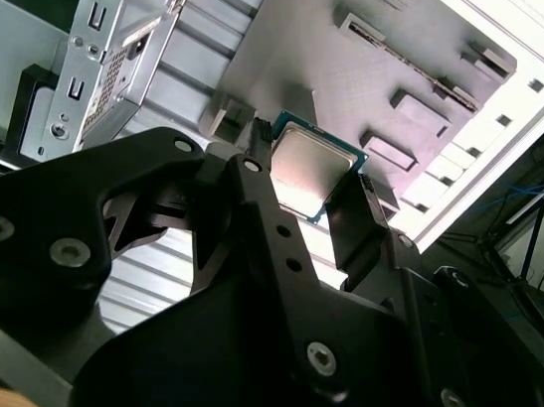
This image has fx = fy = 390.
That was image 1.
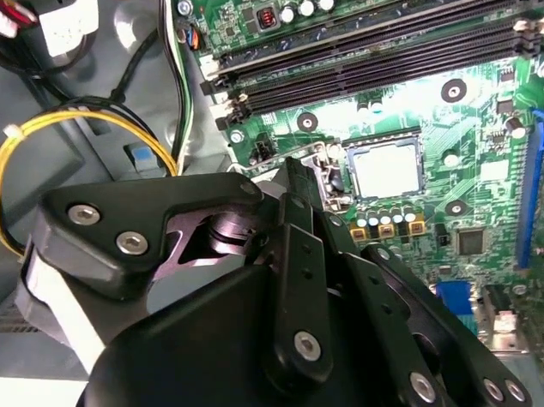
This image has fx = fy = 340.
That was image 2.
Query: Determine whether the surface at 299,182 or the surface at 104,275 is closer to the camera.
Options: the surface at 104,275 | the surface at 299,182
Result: the surface at 104,275
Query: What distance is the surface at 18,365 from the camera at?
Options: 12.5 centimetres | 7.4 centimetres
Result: 12.5 centimetres
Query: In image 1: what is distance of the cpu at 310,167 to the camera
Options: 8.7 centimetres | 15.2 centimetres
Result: 15.2 centimetres
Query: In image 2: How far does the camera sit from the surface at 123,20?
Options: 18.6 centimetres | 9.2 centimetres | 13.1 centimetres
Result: 18.6 centimetres
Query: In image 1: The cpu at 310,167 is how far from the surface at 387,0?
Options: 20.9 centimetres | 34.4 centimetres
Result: 20.9 centimetres
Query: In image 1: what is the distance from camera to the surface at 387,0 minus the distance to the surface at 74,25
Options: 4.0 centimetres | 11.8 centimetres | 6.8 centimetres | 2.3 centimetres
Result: 11.8 centimetres
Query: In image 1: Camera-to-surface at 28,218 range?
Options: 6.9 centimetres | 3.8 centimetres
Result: 6.9 centimetres
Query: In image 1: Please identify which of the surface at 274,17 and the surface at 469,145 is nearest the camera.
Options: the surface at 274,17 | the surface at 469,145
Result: the surface at 274,17
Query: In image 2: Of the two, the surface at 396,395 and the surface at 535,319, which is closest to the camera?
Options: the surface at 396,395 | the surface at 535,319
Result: the surface at 396,395
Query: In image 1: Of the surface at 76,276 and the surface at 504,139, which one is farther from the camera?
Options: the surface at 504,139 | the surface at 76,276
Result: the surface at 504,139
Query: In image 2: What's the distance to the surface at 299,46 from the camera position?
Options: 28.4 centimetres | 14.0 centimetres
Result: 14.0 centimetres
